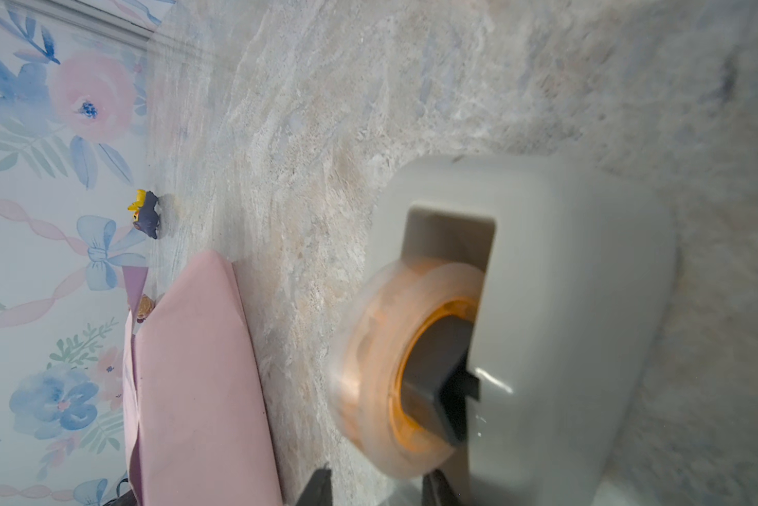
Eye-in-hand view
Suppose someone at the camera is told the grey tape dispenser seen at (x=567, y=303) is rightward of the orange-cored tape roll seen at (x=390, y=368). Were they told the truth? yes
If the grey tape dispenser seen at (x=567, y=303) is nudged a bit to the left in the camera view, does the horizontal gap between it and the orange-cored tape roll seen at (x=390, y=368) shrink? yes
